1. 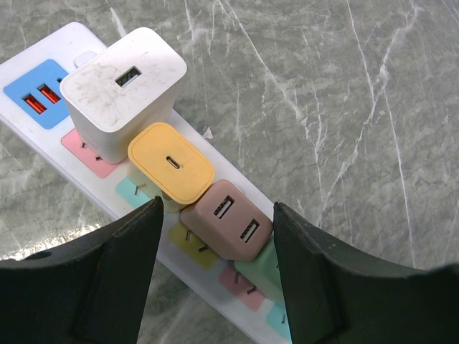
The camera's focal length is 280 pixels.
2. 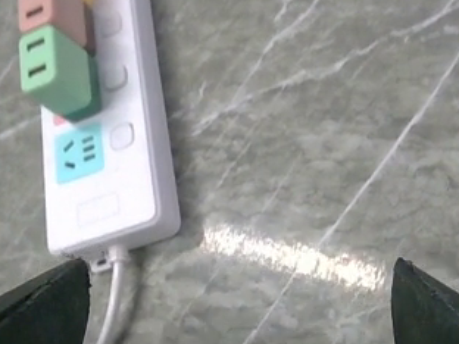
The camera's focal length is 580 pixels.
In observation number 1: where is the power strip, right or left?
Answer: Left.
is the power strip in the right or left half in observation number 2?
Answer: Left.
